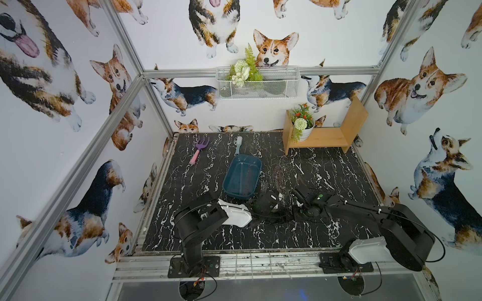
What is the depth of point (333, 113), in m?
1.18
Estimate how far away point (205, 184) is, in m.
1.00
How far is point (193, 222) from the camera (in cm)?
47.9
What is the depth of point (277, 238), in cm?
82.3
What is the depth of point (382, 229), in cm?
44.7
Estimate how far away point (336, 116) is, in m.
1.20
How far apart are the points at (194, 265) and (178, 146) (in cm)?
73.5
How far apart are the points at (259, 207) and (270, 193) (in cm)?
7.1
